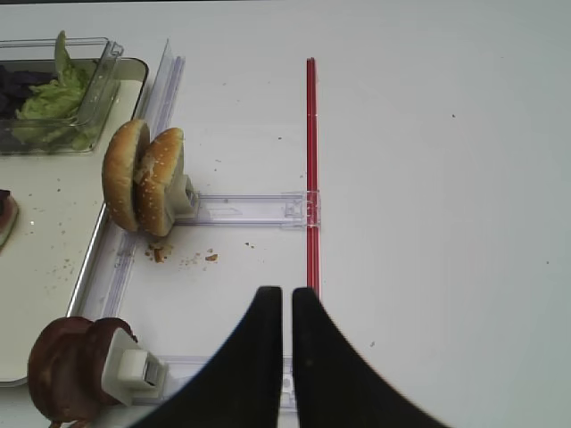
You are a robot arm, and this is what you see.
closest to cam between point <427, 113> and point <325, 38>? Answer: point <427, 113>
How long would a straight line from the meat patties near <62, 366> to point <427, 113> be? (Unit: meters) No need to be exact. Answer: 0.40
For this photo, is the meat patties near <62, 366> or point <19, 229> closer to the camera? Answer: meat patties near <62, 366>
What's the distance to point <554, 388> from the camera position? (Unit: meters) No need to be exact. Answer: 0.30
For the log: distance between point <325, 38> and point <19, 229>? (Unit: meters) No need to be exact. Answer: 0.39
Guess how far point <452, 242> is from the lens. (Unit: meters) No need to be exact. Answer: 0.37
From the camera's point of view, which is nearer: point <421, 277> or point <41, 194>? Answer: point <421, 277>
